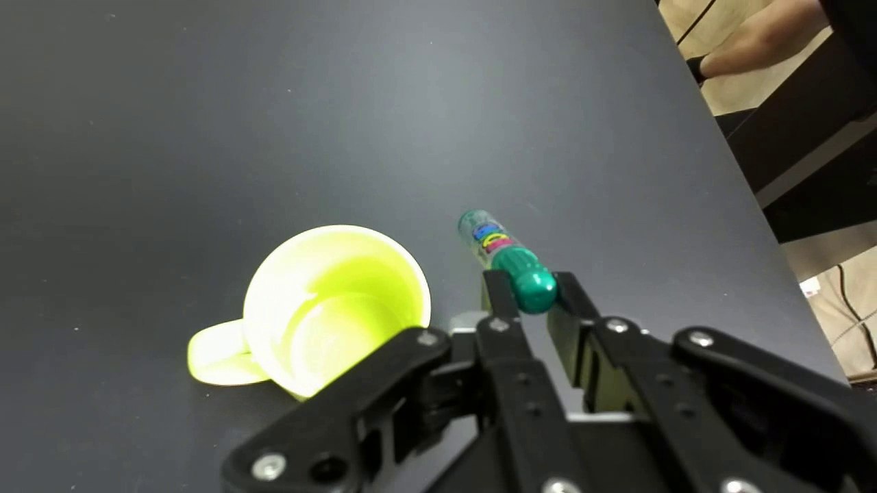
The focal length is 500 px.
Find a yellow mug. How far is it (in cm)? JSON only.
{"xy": [336, 292], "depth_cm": 32.2}
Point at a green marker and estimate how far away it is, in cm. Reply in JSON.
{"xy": [503, 255], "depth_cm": 17.6}
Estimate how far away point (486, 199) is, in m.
0.380
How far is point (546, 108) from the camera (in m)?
0.423
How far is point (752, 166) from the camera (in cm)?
58.3
